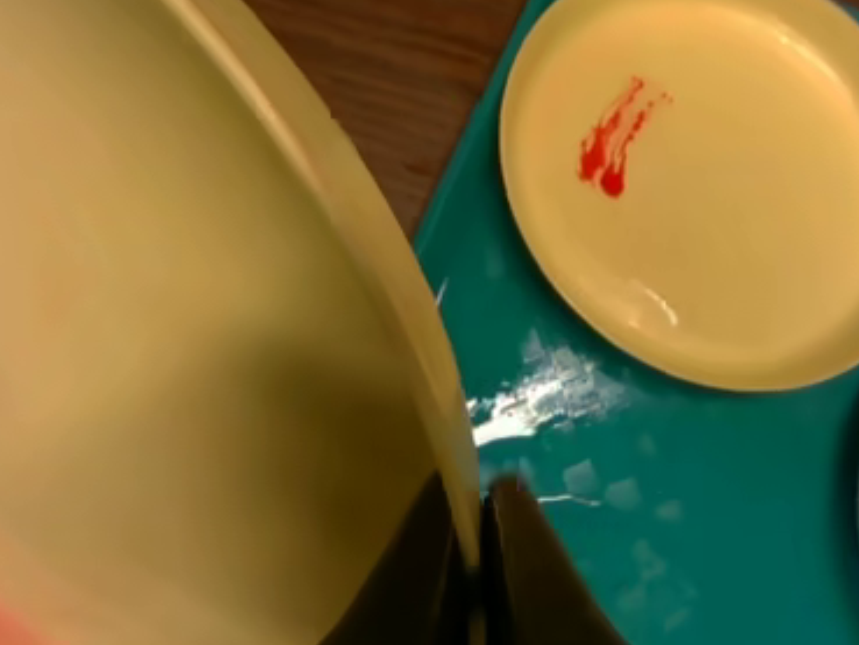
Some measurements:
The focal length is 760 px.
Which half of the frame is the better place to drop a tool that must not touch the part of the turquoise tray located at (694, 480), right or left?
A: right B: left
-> B
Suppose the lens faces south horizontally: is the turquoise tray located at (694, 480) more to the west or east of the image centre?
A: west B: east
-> A
